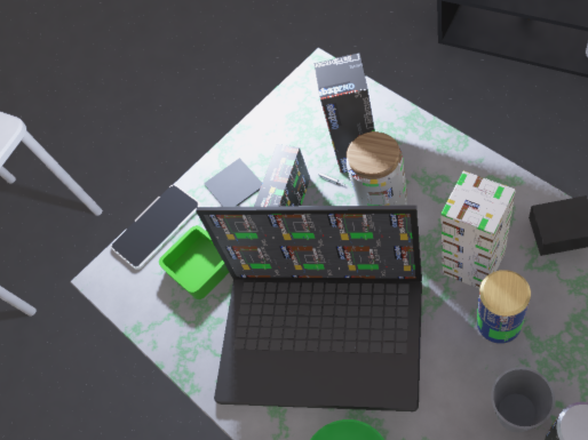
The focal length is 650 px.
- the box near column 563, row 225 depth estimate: 0.940 m
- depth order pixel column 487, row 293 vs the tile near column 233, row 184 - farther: the tile near column 233, row 184
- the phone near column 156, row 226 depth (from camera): 1.136 m
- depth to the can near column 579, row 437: 0.718 m
